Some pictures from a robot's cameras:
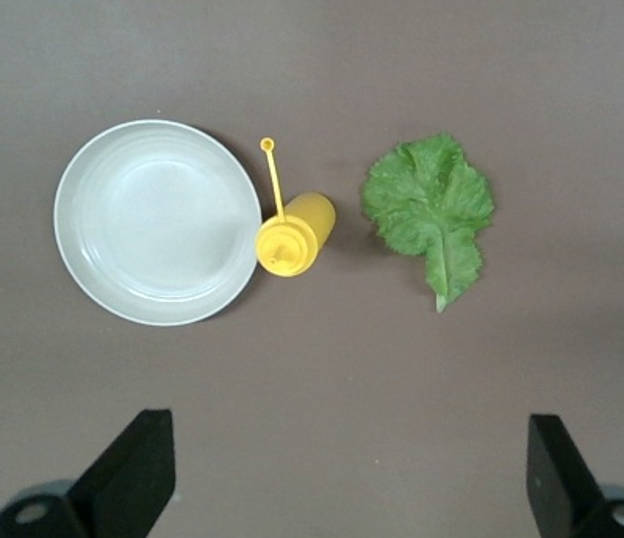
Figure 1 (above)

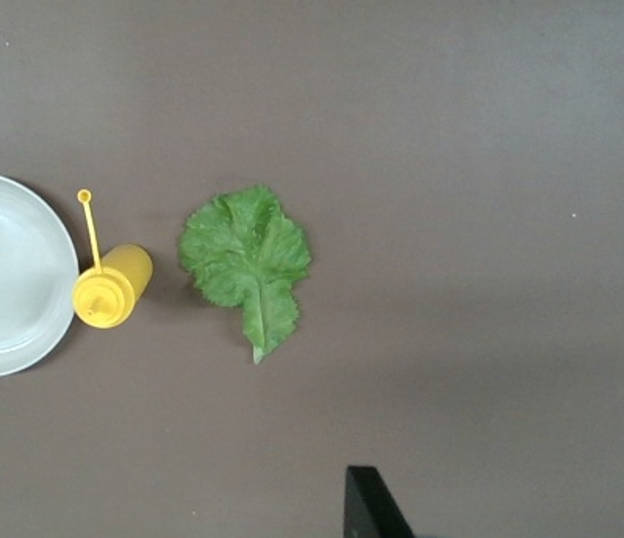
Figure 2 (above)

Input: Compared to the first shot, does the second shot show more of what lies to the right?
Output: yes
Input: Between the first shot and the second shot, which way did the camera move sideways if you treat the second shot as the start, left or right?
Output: left
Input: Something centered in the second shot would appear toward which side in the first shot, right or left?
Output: right
